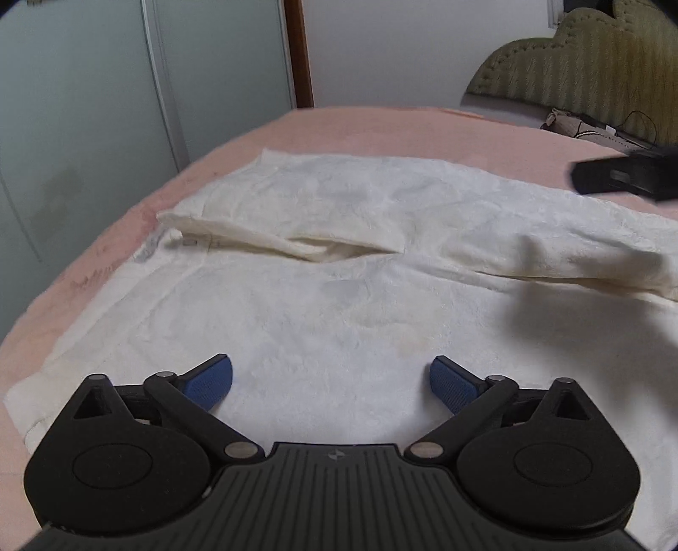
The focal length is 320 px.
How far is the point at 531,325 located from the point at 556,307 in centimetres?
2.8

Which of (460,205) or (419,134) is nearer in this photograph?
(460,205)

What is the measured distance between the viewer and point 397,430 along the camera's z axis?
0.120 m

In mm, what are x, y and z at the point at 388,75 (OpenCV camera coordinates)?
(233, -931, 1153)

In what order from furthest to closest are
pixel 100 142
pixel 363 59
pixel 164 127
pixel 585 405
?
pixel 363 59
pixel 164 127
pixel 100 142
pixel 585 405

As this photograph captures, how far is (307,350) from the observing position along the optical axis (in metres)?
0.154

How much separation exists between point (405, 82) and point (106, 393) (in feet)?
4.814

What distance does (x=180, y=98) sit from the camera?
2.322ft

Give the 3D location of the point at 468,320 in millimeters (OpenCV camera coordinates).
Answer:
(72, 18, 160)

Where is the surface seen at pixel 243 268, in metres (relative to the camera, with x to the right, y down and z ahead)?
(-0.062, -0.013, 0.207)

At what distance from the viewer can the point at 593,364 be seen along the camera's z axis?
12.7cm

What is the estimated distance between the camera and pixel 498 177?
305 mm

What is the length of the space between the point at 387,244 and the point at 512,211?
0.137 meters

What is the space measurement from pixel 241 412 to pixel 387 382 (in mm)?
68

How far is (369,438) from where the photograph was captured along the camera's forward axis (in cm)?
11.8

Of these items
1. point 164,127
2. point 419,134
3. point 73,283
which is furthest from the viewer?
point 164,127

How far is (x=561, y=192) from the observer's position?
0.283 meters

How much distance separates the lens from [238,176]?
0.998 ft

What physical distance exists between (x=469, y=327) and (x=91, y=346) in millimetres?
229

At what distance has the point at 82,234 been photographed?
1.687ft

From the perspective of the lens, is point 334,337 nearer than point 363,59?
Yes

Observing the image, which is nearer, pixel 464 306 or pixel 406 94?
pixel 464 306

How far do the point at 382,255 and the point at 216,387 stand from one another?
0.424 ft
